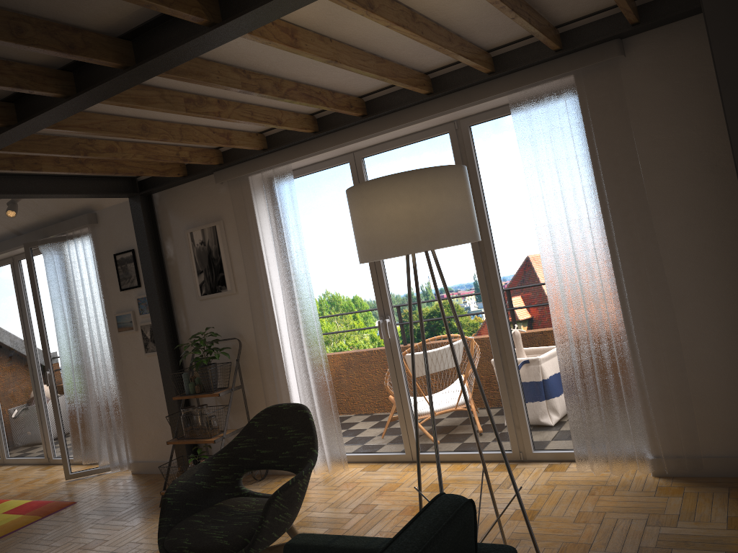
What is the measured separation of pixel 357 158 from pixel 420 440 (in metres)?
2.04

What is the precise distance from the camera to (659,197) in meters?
3.38

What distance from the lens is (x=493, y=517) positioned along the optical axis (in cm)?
336

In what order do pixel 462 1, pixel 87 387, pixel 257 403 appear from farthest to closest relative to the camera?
1. pixel 87 387
2. pixel 257 403
3. pixel 462 1

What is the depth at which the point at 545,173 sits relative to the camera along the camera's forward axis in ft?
11.9

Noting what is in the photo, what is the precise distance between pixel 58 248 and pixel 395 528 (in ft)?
13.7

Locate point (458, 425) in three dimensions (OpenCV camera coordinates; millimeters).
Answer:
(608, 1197, 4327)

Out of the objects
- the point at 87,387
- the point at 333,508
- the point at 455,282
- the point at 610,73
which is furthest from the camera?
the point at 87,387

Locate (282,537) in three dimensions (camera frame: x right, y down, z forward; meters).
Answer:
(-0.49, 1.64, 3.64)

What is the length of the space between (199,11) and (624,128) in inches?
90.3

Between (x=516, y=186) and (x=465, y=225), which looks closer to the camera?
(x=465, y=225)

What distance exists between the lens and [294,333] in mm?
4593

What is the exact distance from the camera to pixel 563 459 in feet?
13.0

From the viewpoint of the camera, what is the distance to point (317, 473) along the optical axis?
452cm

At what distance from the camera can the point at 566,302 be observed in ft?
11.7

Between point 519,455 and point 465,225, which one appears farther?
point 519,455

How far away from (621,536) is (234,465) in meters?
1.84

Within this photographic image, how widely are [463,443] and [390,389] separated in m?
0.63

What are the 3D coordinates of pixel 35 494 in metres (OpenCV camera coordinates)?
(-2.95, 2.17, 5.65)

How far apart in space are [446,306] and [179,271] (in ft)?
7.50

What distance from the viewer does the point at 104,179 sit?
4979mm

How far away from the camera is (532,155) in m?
3.69

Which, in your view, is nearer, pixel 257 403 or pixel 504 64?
pixel 504 64
